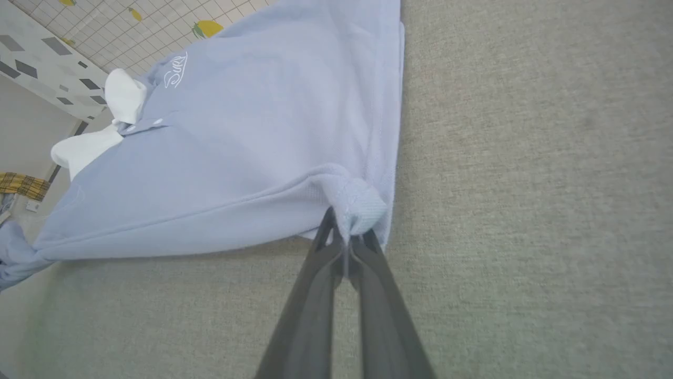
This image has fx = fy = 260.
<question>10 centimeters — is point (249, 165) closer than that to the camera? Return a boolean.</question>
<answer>False</answer>
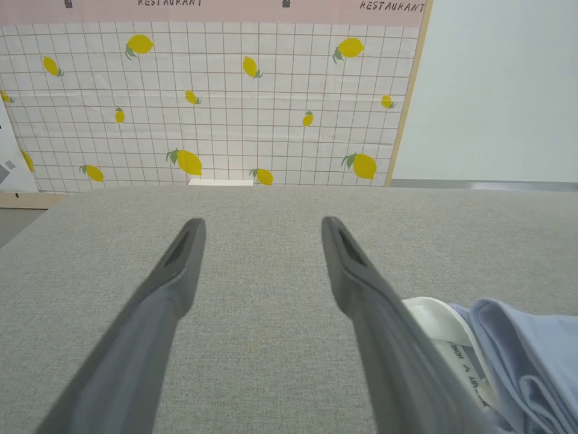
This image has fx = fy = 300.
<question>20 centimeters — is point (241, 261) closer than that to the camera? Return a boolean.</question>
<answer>False</answer>
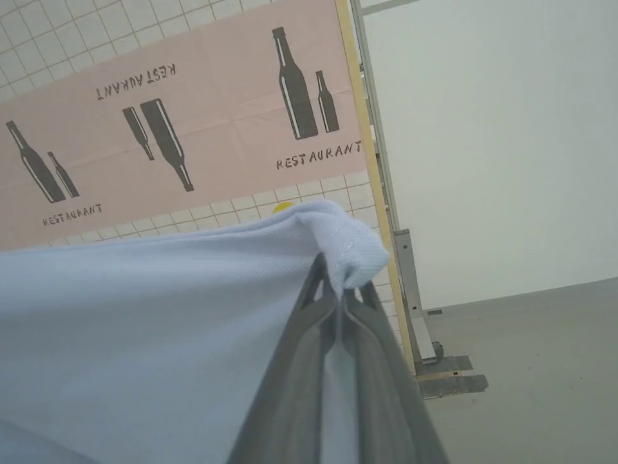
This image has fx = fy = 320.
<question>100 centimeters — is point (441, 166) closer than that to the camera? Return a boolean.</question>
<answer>True</answer>
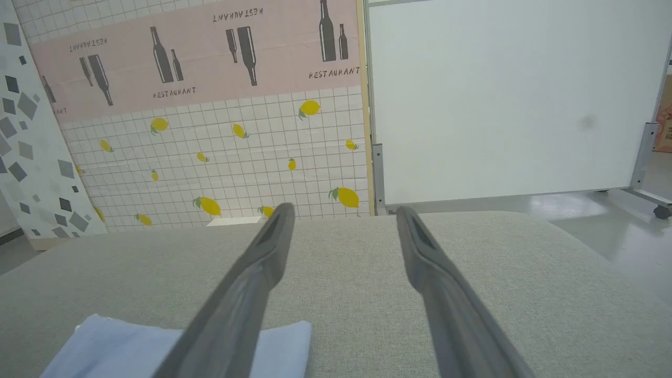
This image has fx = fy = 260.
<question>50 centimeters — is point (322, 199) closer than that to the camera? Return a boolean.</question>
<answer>False</answer>
